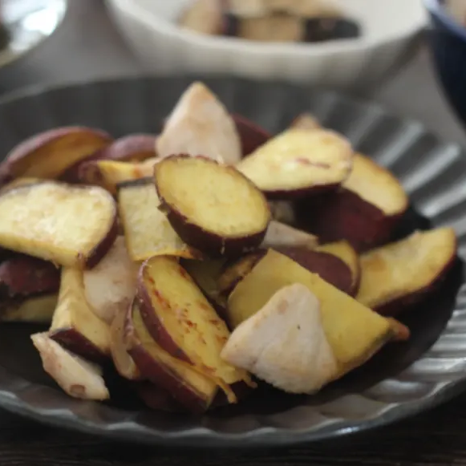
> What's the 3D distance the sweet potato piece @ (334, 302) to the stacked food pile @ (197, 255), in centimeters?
4.4cm.
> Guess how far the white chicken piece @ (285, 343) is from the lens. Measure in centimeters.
35.2cm.
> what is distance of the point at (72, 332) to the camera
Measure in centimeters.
36.0cm.
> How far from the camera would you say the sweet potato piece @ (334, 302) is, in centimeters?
37.0cm.
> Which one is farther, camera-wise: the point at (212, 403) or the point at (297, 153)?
The point at (297, 153).
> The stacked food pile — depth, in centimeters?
37.6cm.
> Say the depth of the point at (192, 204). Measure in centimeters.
37.3cm.
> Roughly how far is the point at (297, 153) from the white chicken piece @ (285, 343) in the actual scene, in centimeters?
9.0cm.
